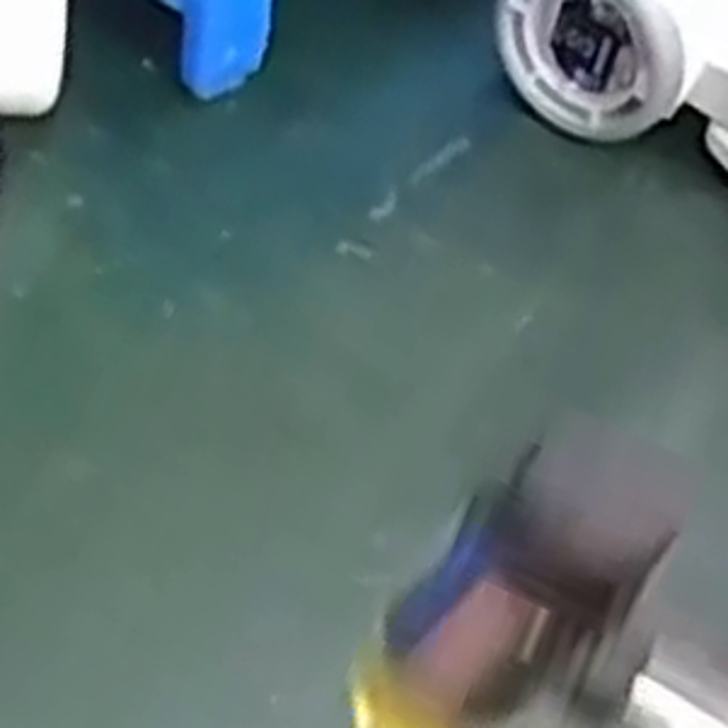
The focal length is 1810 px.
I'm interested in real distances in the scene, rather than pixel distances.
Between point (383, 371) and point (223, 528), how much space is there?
0.201ft

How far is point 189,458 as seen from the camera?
1.396 feet

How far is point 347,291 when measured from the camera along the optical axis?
466 millimetres

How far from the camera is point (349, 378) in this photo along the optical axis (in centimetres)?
44.7

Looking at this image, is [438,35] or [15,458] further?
[438,35]

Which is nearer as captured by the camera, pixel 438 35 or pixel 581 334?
pixel 581 334

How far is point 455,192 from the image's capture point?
50.0 centimetres

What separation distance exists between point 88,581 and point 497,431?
104 mm

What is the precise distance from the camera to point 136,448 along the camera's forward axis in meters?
0.427

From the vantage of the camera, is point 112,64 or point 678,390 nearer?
point 678,390

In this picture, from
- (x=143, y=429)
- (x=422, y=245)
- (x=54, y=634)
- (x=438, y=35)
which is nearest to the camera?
(x=54, y=634)

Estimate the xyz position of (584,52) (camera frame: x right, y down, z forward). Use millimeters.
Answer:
(62, -87, 501)

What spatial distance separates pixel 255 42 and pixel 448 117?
60mm

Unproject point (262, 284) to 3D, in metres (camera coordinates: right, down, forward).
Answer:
(-0.026, -0.021, 0.463)

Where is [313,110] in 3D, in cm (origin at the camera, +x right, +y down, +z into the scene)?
(-1.5, -7.3, 51.3)

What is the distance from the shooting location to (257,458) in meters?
0.428

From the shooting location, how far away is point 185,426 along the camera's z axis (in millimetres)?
432

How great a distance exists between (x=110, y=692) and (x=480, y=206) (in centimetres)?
18.1

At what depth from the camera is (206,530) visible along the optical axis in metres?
0.414

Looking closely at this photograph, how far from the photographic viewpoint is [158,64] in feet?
1.697

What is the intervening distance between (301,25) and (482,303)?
0.112m

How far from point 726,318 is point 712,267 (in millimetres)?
20

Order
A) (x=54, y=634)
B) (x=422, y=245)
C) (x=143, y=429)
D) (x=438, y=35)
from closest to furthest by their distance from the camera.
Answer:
(x=54, y=634), (x=143, y=429), (x=422, y=245), (x=438, y=35)
